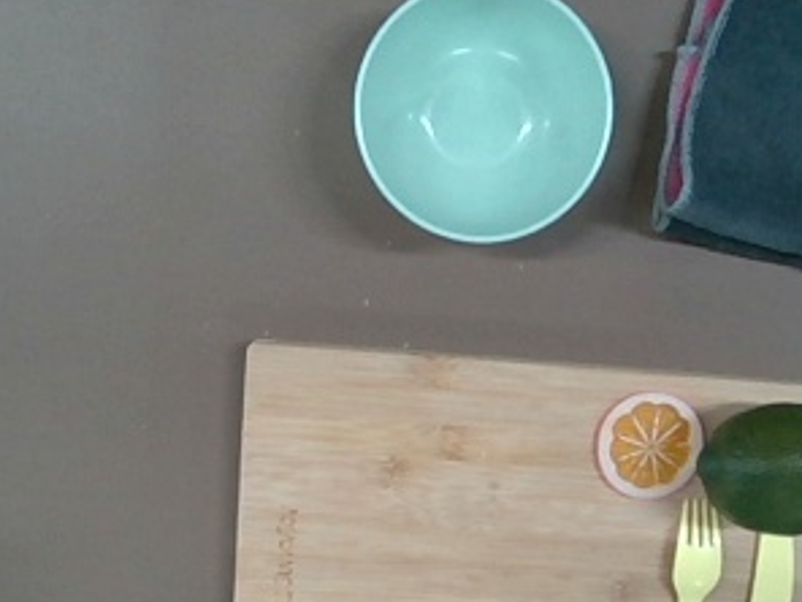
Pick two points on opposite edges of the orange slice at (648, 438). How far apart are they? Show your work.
Real span: about 5.6 cm
Edges: (648, 394), (648, 497)
Span in the image = 497 - 394 = 103 px
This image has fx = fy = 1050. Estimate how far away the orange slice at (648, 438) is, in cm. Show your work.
Depth = focal length * real span / span in the image = 1050 * 5.6 / 103 = 57.1 cm
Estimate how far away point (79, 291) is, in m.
0.55
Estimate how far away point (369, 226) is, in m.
0.55
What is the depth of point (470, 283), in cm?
55.4
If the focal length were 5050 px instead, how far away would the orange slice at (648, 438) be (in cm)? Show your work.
Depth = focal length * real span / span in the image = 5050 * 5.6 / 103 = 274.6 cm
